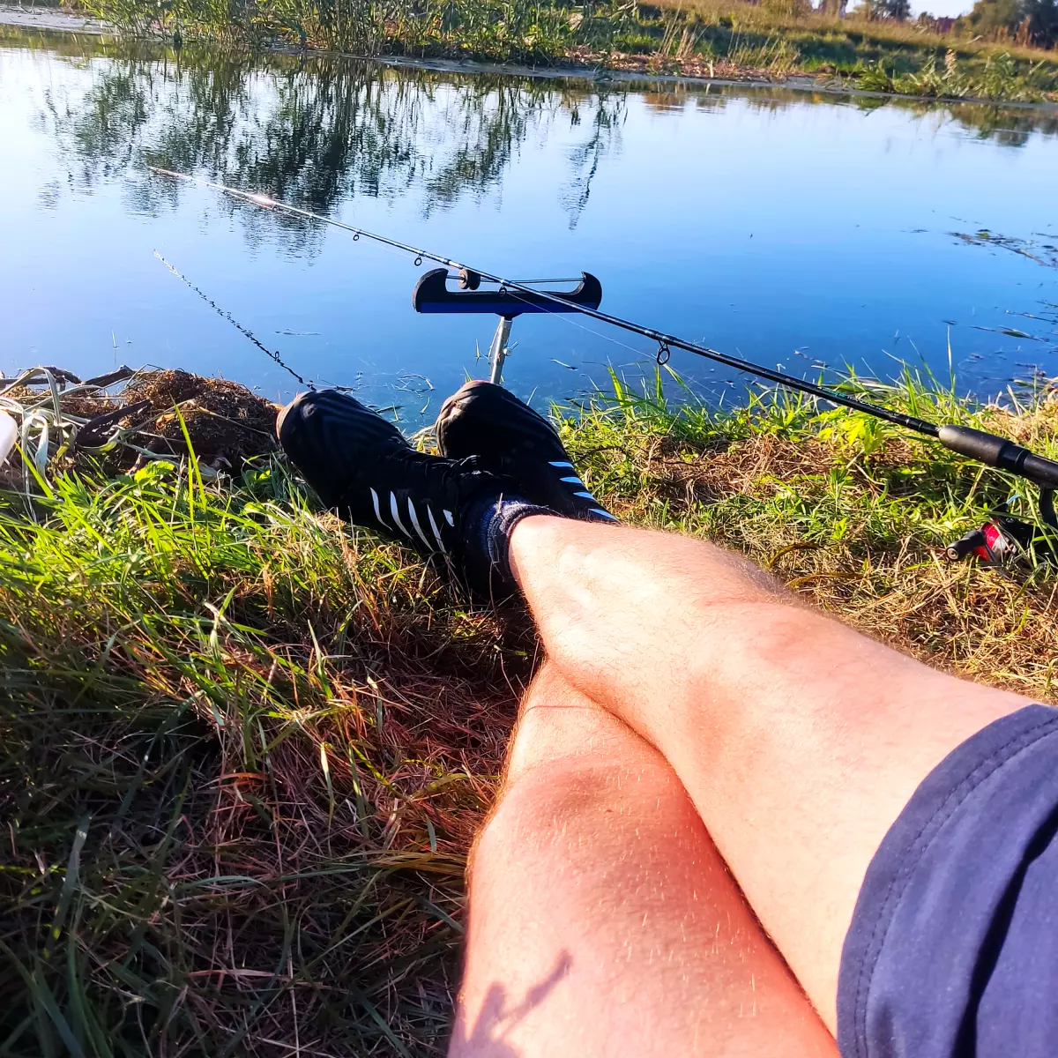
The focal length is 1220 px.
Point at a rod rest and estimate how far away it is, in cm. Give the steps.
Position in the image: (501, 297)
Edges: (412, 295), (599, 300)
Span in pixels = √((599 - 412)² + (300 - 295)²) = 187 px
Real span ≈ 20.7 cm
Distance from the camera = focal length · real span / span in pixels = 1220 · 20.7 / 187 = 135.0 cm
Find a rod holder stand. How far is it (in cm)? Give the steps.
Position in the image: (499, 350)
Edges: (494, 384), (504, 316)
Span in pixels = √((504 - 494)² + (384 - 316)²) = 69 px
Real span ≈ 7.8 cm
Distance from the camera = focal length · real span / span in pixels = 1220 · 7.8 / 69 = 137.9 cm
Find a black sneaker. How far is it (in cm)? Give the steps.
Position in the image: (395, 485)
Edges: (285, 408), (511, 584)
Span in pixels = √((511 - 285)² + (584 - 408)²) = 286 px
Real span ≈ 29.2 cm
Distance from the camera = focal length · real span / span in pixels = 1220 · 29.2 / 286 = 124.6 cm
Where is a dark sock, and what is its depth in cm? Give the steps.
Position in the image: (498, 532)
Edges: (494, 586), (503, 493)
Span in pixels = √((503 - 494)² + (586 - 493)²) = 93 px
Real span ≈ 8.9 cm
Distance from the camera = focal length · real span / span in pixels = 1220 · 8.9 / 93 = 116.8 cm
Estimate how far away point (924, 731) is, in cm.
76.0
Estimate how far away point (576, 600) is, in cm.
101.6
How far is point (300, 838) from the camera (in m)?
0.884
